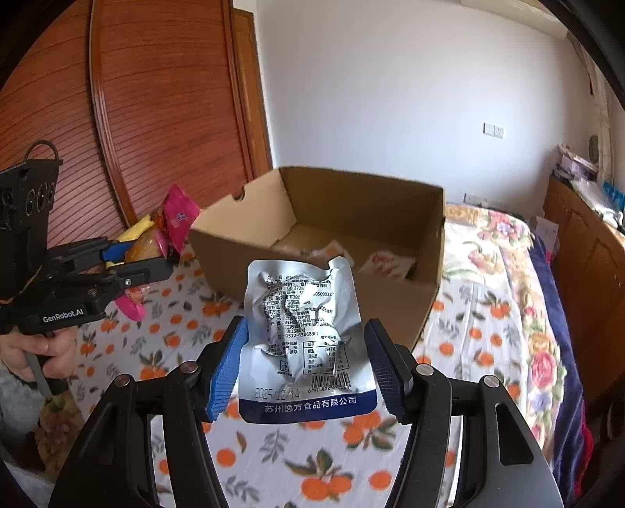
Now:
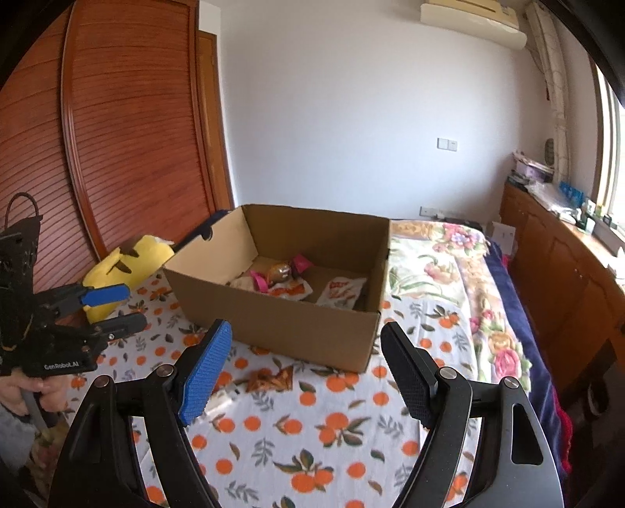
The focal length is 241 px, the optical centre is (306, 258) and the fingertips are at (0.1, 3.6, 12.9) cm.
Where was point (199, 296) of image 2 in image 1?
[224, 258]
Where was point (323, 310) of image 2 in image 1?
[370, 278]
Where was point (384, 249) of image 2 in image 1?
[437, 219]
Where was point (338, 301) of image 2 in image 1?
[384, 277]
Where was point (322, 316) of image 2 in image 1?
[367, 285]
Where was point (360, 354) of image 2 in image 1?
[407, 339]
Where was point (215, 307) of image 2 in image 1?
[241, 272]
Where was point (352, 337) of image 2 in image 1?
[403, 314]
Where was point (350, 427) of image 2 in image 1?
[382, 426]
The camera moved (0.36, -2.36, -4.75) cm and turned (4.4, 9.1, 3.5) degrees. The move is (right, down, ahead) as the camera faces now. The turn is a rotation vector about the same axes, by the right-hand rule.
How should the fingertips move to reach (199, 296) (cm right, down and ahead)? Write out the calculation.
Match in image 1: (224, 258)
Lens distortion: too large to triangulate
Depth ≈ 30.3 cm
Right of the camera ≈ -14.7 cm
Down from the camera ≈ 5.1 cm
From the fingertips = (right, down, depth) - fingertips = (-14.7, 5.1, 30.3) - (0.1, 3.6, 12.9) = (-14.8, 1.5, 17.4) cm
Between the fingers? no
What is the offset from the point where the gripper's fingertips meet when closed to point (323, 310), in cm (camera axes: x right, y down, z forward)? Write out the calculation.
Match in image 1: (370, 278)
Lens distortion: small
Corrected for the turn = (370, 278) rotated by (-4.4, -9.1, -3.5) degrees = (332, 293)
Shift in y = 293 - 310 = -17 px
Pixels from centre = 293 - 258 = 35 px
Depth = (focal length * move down - pixels from centre * move ahead) / shift = (241 * (-2.36) - 35 * (-4.75)) / (-17) = (-568.76 - (-166.25)) / (-17) = -402.51 / (-17) = 23.7 cm
Right of the camera = (x - centre x) * depth / focal length = (323 - 306) * 23.7 / 241 = 1.7 cm
Down from the camera = (y - centre y) * depth / focal length = (310 - 258) * 23.7 / 241 = 5.1 cm
From the fingertips = (right, down, depth) - fingertips = (1.7, 5.1, 23.7) - (0.1, 3.6, 12.9) = (1.6, 1.5, 10.8) cm
Between the fingers? no
